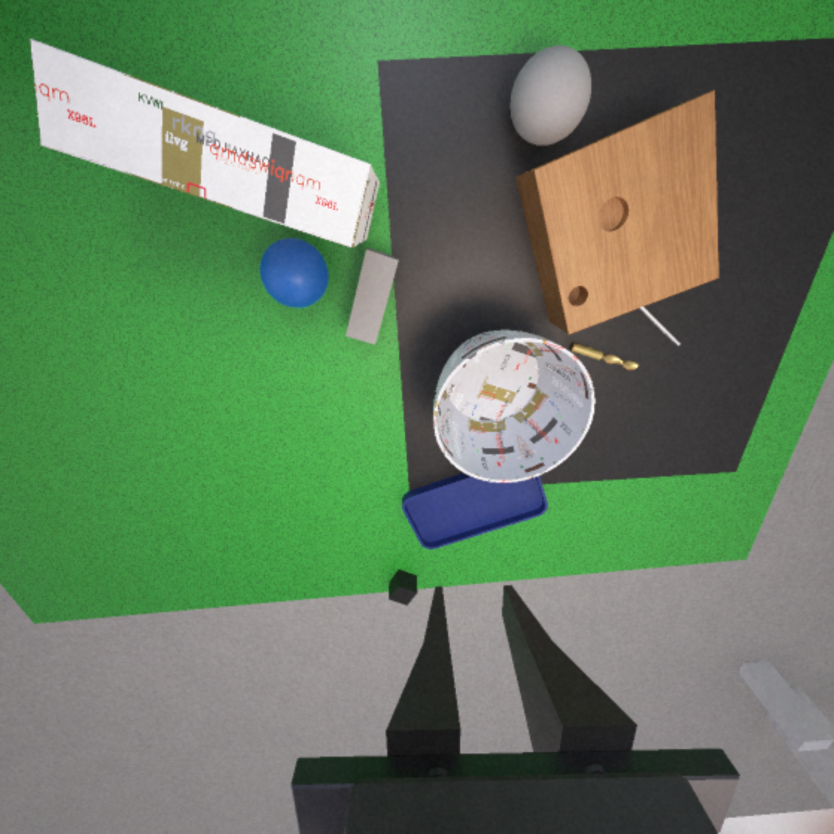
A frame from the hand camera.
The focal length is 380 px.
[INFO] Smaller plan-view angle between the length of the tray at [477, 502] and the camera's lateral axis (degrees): 21
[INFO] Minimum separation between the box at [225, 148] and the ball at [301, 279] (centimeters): 1.5
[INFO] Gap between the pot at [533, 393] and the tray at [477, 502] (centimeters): 4.8
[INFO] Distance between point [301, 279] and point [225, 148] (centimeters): 10.3
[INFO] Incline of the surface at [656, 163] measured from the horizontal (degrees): 0
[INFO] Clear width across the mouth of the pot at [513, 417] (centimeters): 13.5
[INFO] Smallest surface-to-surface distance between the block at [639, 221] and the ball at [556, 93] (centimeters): 1.1
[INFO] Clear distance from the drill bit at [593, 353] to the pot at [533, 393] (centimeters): 3.0
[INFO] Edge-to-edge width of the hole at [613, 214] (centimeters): 2.4
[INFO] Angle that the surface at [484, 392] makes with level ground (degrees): 0
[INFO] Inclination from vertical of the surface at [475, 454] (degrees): 9
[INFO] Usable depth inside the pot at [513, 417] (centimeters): 8.9
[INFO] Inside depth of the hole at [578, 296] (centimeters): 1.7
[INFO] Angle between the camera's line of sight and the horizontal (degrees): 63
